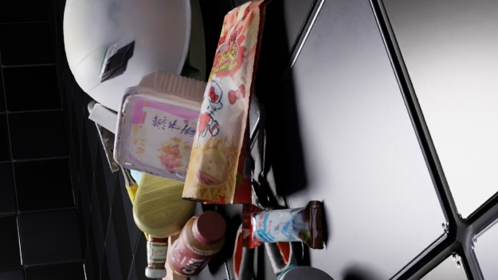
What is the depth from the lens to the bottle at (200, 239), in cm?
99.0
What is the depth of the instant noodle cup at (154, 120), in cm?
93.1
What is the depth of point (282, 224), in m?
0.678
